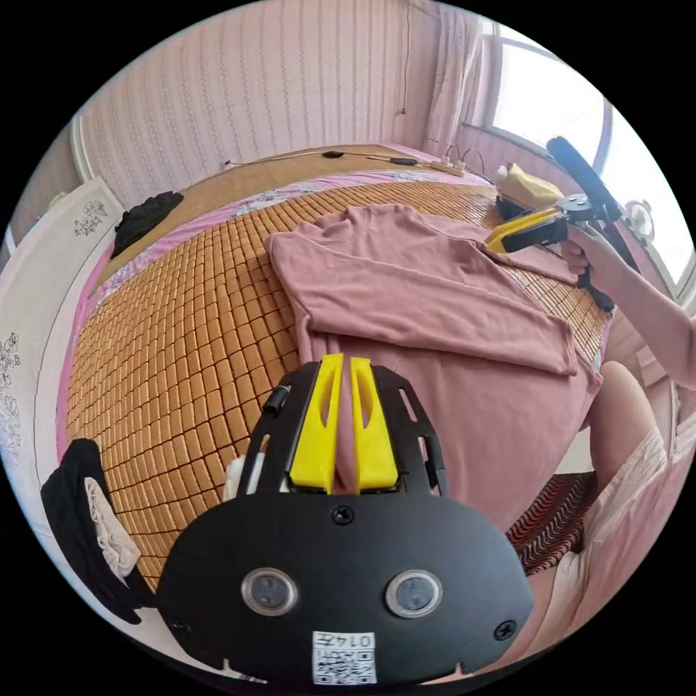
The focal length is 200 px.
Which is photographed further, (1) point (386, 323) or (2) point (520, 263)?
(2) point (520, 263)

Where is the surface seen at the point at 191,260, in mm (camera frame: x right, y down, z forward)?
(-360, -211, 347)

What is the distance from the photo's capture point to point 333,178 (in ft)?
1.820

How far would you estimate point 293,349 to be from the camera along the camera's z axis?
0.244 metres

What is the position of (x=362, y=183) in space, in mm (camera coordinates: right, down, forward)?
(36, -553, 524)

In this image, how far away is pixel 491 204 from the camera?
20.94 inches

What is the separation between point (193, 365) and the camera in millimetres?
232

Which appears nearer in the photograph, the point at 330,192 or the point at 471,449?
the point at 471,449

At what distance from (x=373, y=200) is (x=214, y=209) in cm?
52.6

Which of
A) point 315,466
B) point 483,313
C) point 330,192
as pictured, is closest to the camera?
point 315,466

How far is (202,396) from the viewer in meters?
0.212

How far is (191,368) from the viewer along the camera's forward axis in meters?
0.229

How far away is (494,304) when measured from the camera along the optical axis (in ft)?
0.889

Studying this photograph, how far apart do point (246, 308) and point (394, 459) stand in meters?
0.288

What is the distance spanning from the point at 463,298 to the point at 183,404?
0.415 metres

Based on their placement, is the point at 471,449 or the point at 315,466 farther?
the point at 471,449

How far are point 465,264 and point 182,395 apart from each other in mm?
498

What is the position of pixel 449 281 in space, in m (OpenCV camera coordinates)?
(0.153, -0.112, 0.282)

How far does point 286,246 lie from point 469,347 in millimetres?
307

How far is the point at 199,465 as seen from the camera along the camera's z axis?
17.3 centimetres

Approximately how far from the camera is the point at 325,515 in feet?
0.147

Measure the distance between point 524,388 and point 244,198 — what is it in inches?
34.78

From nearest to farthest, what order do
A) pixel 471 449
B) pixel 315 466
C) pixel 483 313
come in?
pixel 315 466
pixel 471 449
pixel 483 313
